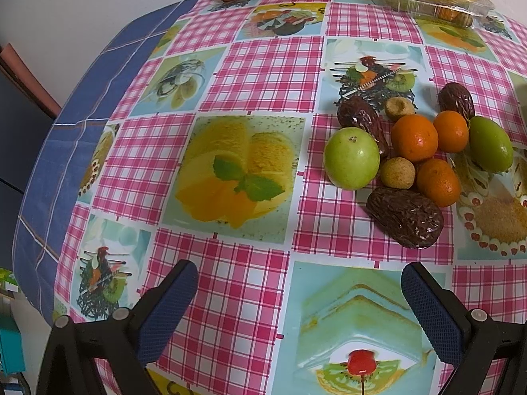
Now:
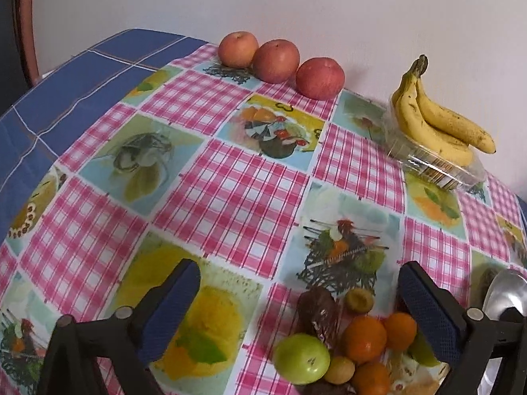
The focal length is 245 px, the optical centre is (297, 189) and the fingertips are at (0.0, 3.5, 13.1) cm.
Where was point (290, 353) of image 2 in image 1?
[332, 144]
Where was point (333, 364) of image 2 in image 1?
[388, 163]
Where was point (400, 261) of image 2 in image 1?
[432, 78]
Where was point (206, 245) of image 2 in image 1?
[248, 106]
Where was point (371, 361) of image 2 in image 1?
[429, 158]
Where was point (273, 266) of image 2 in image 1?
[311, 102]
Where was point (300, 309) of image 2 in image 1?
[340, 118]
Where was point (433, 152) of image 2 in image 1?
out of view
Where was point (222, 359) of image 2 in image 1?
[280, 191]
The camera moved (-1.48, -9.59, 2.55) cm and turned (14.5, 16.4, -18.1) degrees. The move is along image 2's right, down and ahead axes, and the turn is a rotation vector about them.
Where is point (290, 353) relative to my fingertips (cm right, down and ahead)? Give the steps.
Same point in image 1: (332, 144)
Lens distortion: too large to triangulate
Depth ≈ 13.2 cm
Right of the camera ≈ -0.4 cm
Down from the camera ≈ 10.5 cm
Offset = (right, down, depth) − fingertips = (-0.4, 10.5, 13.2) − (0.0, 3.5, 13.1) = (-0.4, 7.0, 0.1) cm
Between the fingers? no
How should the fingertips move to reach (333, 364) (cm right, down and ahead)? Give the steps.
Same point in image 1: (388, 163)
Lens distortion: too large to triangulate
Depth ≈ 15.3 cm
Right of the camera ≈ 2.8 cm
Down from the camera ≈ 13.5 cm
Offset = (right, down, depth) − fingertips = (2.8, 13.5, 15.3) − (0.0, 3.5, 13.1) = (2.8, 10.0, 2.2) cm
Between the fingers? no
